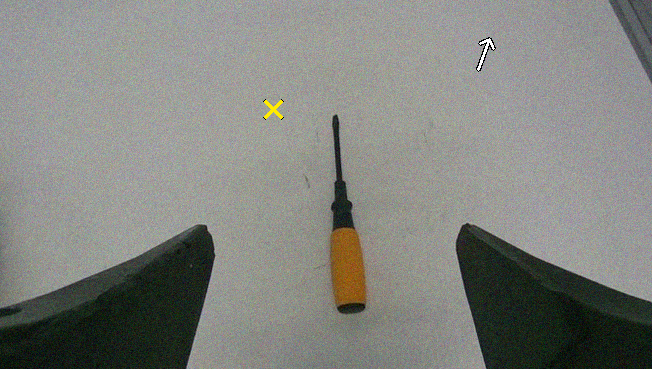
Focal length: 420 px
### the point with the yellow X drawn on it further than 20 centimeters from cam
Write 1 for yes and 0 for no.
1

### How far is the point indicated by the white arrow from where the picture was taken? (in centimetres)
37.7 centimeters

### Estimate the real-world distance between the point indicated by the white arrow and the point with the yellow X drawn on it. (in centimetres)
20.5 centimeters

